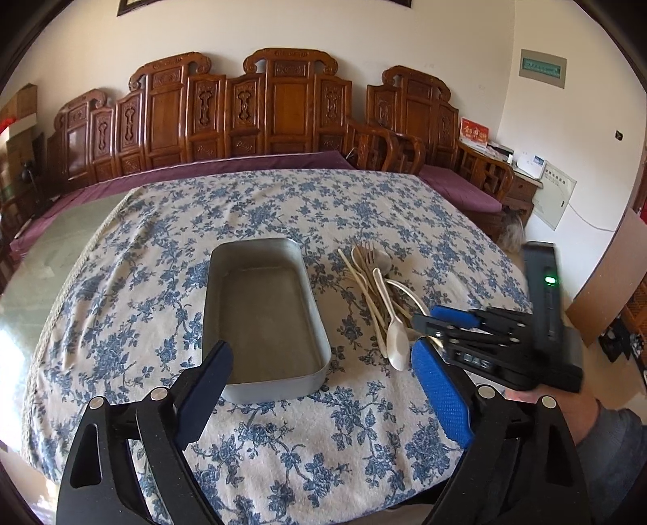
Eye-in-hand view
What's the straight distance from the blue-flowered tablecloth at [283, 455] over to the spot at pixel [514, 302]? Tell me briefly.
approx 46.5 cm
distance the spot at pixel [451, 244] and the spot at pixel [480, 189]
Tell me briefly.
It's about 113.3 cm.
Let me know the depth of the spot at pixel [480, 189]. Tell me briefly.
The spot at pixel [480, 189] sits about 126.2 cm away.
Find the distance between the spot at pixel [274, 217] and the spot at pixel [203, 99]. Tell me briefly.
About 111.0 cm, straight-line.
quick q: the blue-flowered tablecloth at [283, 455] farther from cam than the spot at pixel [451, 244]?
no
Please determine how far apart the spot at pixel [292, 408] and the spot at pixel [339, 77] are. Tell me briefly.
About 152.1 cm.
